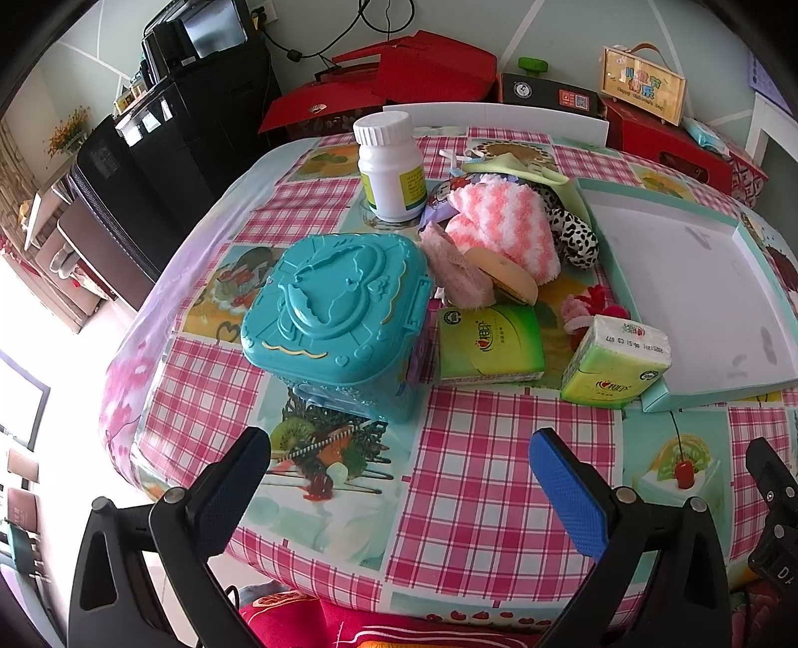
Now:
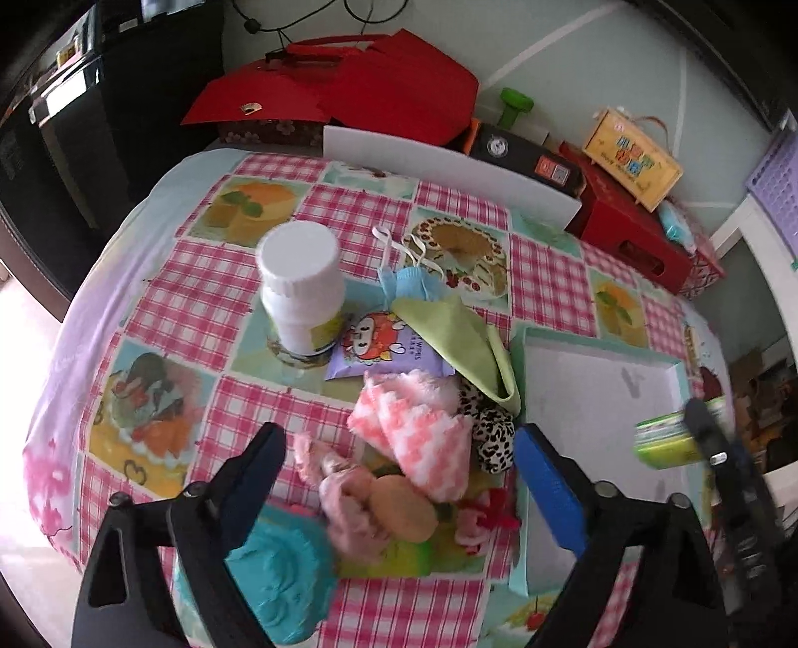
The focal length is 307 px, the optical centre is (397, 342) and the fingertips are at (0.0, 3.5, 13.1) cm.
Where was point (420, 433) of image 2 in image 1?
[497, 199]
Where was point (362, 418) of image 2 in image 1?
[452, 231]
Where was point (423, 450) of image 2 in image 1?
[503, 212]
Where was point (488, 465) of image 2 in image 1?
[574, 252]
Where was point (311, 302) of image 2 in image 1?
[398, 148]
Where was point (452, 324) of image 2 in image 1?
[513, 158]
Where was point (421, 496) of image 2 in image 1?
[514, 262]
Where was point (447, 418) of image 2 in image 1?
[516, 185]
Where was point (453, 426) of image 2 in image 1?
[523, 190]
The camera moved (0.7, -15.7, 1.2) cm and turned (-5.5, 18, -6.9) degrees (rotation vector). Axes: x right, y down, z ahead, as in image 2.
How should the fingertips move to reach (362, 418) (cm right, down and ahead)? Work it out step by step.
Same point in image 1: (452, 231)
Lens distortion: small
Corrected for the turn = (452, 231) rotated by (5.5, -18, 6.9) degrees = (370, 200)
Parallax in y = 200 - 418 = -218 px
Pixels from centre = 200 - 342 = -142 px
Depth = (focal length * move down - pixels from centre * move ahead) / parallax = (307 * (-15.7) - (-142) * 1.2) / (-218) = (-4819.9 - (-170.4)) / (-218) = -4649.5 / (-218) = 21.3 cm
Right of the camera = (x - centre x) * depth / focal length = (362 - 397) * 21.3 / 307 = -2.4 cm
Down from the camera = (y - centre y) * depth / focal length = (418 - 342) * 21.3 / 307 = 5.3 cm
Offset = (right, down, depth) - fingertips = (-2.4, 5.3, 21.3) - (0.0, 3.5, 13.1) = (-2.4, 1.8, 8.2) cm
Between the fingers? no
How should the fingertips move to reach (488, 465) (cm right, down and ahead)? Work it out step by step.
Same point in image 1: (574, 252)
Lens distortion: too large to triangulate
Estimated depth: about 19.7 cm
Right of the camera: about 6.4 cm
Down from the camera: about 8.6 cm
Offset = (right, down, depth) - fingertips = (6.4, 8.6, 19.7) - (0.0, 3.5, 13.1) = (6.4, 5.1, 6.6) cm
Between the fingers? no
